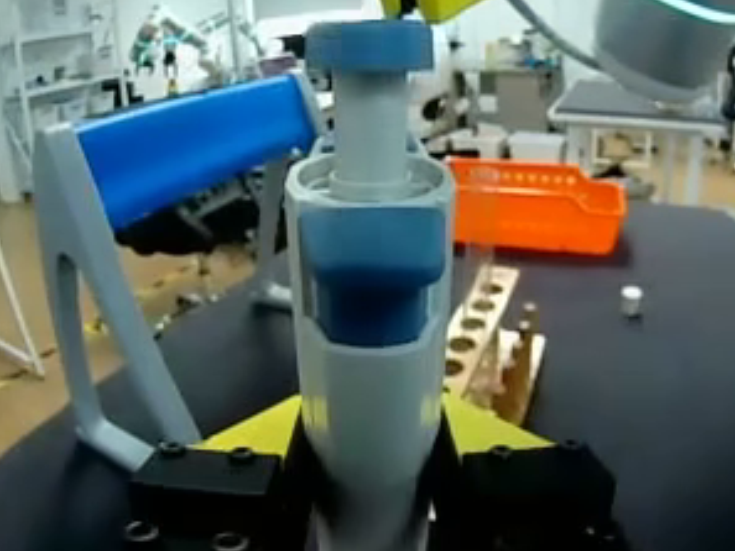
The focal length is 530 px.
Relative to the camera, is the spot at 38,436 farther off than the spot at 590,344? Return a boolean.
false
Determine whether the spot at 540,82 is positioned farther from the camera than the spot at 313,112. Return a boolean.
true
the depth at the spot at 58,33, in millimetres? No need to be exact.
3763 mm
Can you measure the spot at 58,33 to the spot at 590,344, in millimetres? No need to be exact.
4954 mm
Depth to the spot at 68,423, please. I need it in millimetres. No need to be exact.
423 mm
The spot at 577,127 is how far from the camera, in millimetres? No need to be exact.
1849 mm
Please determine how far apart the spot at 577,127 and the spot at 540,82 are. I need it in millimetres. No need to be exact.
2113 mm
